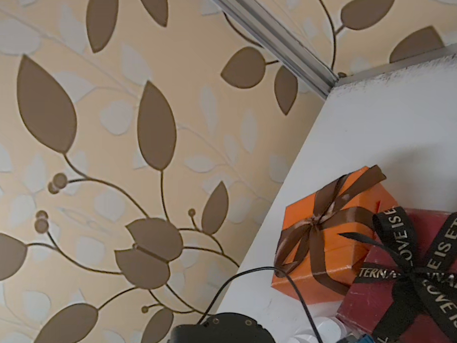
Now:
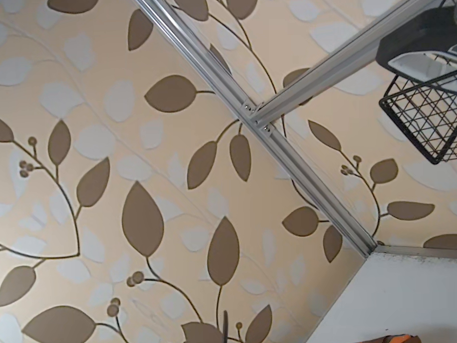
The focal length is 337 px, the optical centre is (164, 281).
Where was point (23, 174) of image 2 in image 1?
out of view
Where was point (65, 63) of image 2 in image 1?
out of view
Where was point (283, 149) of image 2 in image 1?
out of view
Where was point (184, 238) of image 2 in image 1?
[103, 120]
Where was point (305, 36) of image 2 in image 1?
out of view
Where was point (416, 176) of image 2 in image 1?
out of view
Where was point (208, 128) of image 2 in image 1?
out of view
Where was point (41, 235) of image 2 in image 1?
out of view
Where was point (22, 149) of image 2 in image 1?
out of view
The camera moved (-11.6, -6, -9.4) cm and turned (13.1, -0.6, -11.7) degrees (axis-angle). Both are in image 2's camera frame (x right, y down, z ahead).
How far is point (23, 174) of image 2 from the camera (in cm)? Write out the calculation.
In image 1: out of view, so can't triangulate
Estimated depth ≈ 73.1 cm
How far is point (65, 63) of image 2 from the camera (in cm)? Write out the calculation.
In image 1: out of view, so can't triangulate
Estimated depth ≈ 71.4 cm
